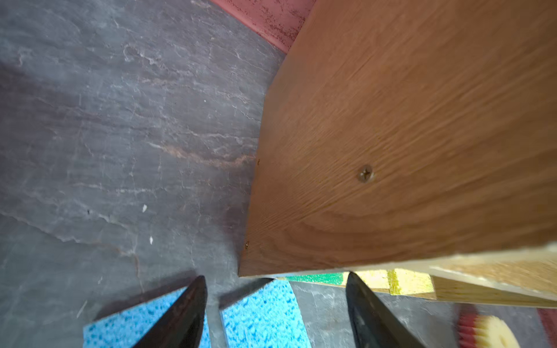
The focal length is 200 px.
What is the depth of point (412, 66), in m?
0.090
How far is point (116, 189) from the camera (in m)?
0.182
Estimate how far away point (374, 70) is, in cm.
11.2
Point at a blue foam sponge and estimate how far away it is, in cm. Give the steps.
Location: (262, 320)
Edges: (225, 335), (300, 311)
Apparent size = sqrt((300 - 225)^2 + (335 - 311)^2) = 79 px
Actual size: about 7.5 cm
Distance from the camera = focal length * actual size / apparent size = 200 * 7.5 / 79 = 19.0 cm
